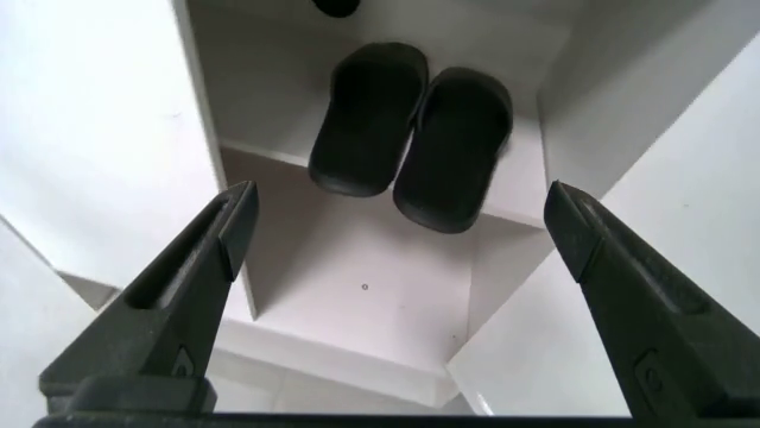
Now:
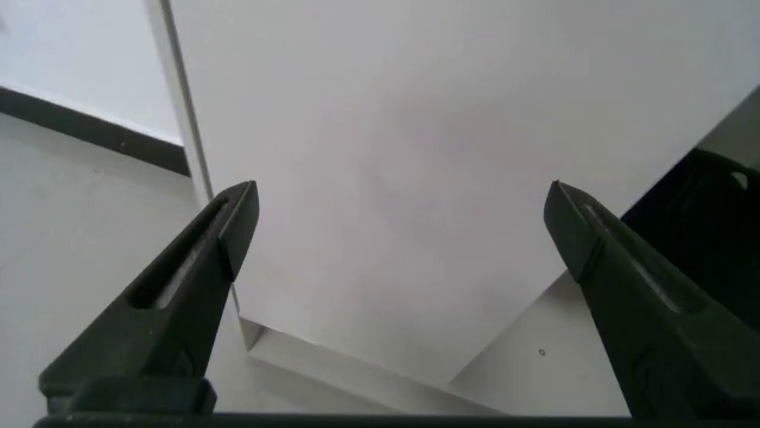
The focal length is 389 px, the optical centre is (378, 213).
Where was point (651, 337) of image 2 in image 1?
on the gripper
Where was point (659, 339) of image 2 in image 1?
on the gripper
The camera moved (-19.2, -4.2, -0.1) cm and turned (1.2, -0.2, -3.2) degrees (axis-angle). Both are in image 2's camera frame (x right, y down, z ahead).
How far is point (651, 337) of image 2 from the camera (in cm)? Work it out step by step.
Match in image 1: it moves with the camera, so can't triangulate
Depth by eye ~ 7.6 cm
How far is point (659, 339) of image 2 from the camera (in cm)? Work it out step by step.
Match in image 1: it moves with the camera, so can't triangulate
Depth by eye ~ 7.4 cm
